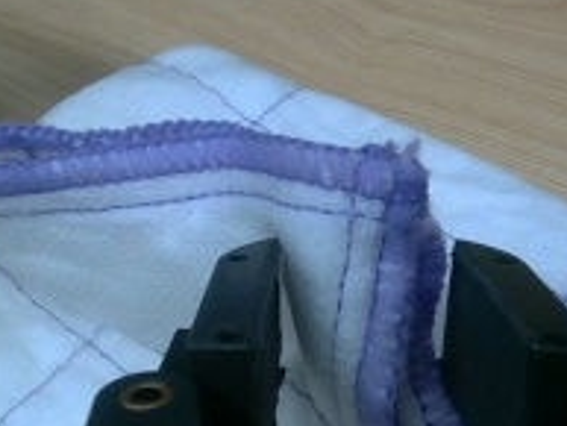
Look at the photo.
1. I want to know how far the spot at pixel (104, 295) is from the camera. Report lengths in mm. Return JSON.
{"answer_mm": 137}
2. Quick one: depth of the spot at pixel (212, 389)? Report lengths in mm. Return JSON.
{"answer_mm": 71}
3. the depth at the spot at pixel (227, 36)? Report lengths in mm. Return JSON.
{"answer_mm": 244}
